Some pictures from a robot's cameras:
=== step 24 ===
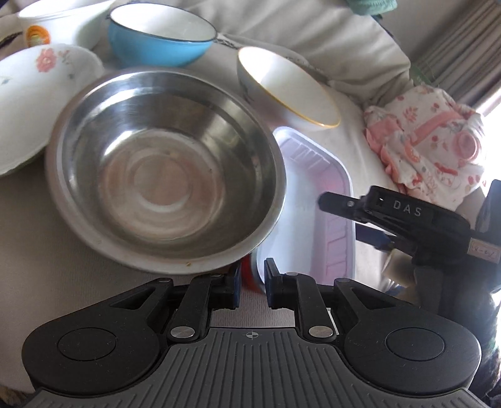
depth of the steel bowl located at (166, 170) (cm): 19.4
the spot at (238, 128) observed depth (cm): 20.2
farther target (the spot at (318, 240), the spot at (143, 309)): spot at (318, 240)
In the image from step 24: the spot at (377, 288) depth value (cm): 28.2
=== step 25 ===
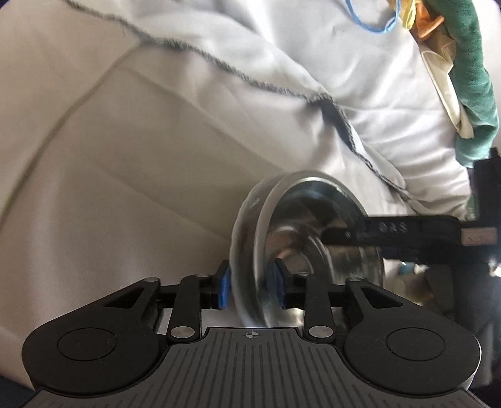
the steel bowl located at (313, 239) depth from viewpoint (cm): 20.3
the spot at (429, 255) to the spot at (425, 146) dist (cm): 56.3
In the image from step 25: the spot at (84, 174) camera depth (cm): 14.9
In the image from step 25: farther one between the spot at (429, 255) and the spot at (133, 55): spot at (133, 55)
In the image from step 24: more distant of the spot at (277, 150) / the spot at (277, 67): spot at (277, 67)
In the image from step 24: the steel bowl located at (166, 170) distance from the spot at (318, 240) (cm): 17.1
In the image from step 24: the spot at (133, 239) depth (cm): 15.2
